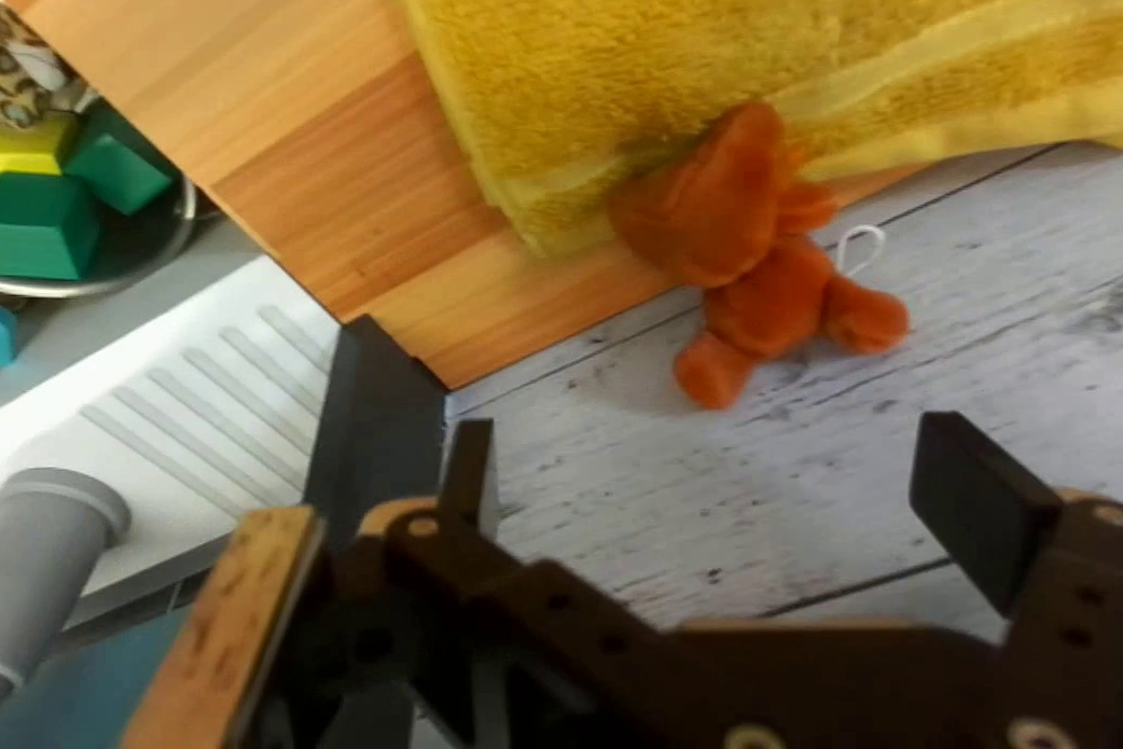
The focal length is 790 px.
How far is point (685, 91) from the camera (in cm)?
20.2
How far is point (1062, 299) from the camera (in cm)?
19.0
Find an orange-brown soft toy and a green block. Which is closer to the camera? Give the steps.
Orange-brown soft toy: at (716, 217), depth ≈ 19.8 cm
Green block: at (36, 222), depth ≈ 29.1 cm
Comparison: 19.8 < 29.1
Closer: orange-brown soft toy
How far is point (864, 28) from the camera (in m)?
0.19
